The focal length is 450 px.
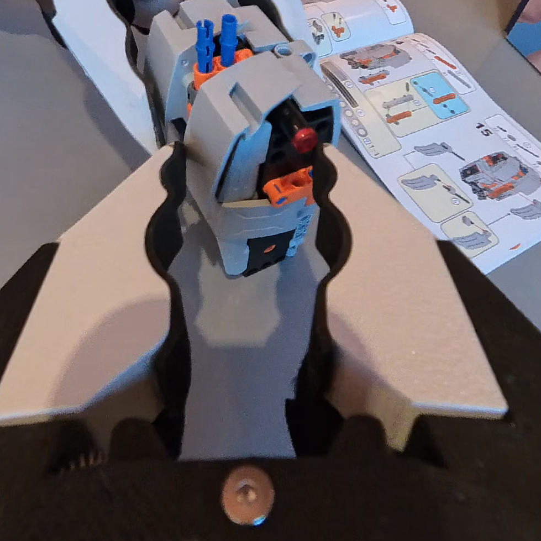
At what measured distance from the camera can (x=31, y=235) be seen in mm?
223

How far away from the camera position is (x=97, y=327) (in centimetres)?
7.7

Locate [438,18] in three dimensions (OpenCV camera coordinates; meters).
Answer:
(0.147, -0.222, 0.358)

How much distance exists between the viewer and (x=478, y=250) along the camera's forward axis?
9.99 inches

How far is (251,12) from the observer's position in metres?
0.145

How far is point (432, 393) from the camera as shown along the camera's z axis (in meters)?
0.070

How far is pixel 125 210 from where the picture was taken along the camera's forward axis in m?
0.100

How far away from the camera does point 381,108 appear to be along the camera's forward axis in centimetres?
28.7

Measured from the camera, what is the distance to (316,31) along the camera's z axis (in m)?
0.306

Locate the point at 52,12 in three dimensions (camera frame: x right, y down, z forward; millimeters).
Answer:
(-78, -92, 140)

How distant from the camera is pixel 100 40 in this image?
0.142m

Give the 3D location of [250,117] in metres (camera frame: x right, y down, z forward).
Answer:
(-0.006, -0.049, 0.132)
